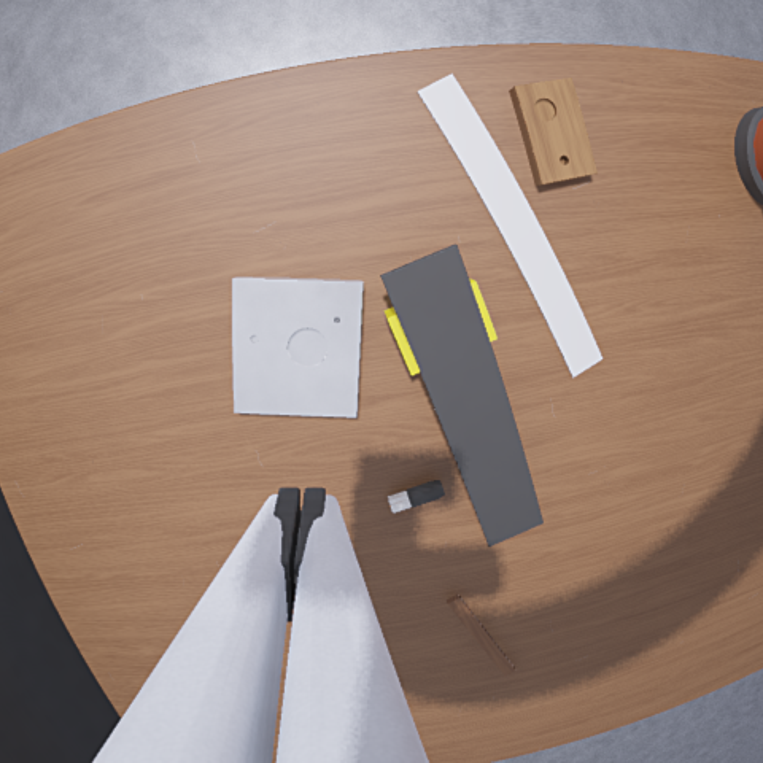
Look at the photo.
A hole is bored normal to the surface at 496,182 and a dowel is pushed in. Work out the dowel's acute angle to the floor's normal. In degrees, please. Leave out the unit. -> 0
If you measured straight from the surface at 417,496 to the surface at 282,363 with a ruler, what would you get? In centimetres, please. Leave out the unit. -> 14.2
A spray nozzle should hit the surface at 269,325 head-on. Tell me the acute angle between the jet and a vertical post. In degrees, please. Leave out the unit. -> 0
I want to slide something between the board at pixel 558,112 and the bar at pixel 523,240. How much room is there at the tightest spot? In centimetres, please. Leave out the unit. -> 1.2
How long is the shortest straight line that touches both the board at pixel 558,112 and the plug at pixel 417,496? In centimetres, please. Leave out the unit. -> 22.8
